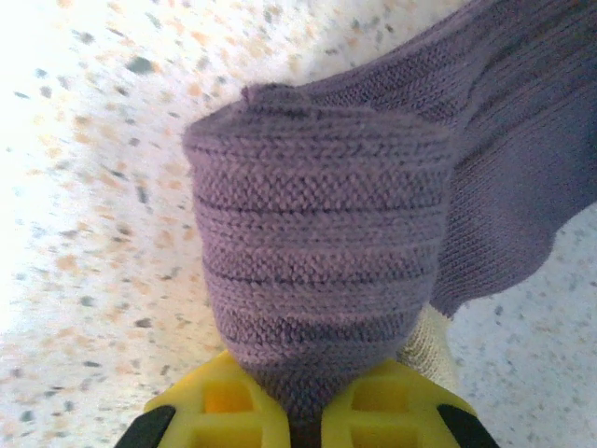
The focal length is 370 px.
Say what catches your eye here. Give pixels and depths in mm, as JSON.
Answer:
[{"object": "socks", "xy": [317, 243], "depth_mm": 60}, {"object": "speckled tabletop", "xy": [85, 187], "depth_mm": 82}]

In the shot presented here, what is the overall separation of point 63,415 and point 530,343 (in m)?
0.160

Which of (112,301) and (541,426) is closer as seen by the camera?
(112,301)

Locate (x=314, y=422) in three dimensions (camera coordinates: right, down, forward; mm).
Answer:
(3, 35, 65)

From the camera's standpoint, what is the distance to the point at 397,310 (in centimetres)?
6.5

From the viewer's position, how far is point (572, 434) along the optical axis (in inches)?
6.56

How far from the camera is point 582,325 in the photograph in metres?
0.150

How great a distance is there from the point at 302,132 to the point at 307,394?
0.153ft

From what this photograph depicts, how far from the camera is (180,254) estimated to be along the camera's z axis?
3.64 inches

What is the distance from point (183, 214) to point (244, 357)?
40 mm

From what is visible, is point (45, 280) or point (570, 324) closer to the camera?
point (45, 280)

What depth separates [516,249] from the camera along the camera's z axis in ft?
0.390

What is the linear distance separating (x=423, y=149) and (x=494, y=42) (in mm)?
66

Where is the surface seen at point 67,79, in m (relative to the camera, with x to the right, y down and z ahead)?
(-0.049, -0.031, 0.076)

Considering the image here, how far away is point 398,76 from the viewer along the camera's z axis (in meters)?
0.093

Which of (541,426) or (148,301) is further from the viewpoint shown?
(541,426)

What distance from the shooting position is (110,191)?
0.276 feet

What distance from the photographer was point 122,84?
0.080 metres
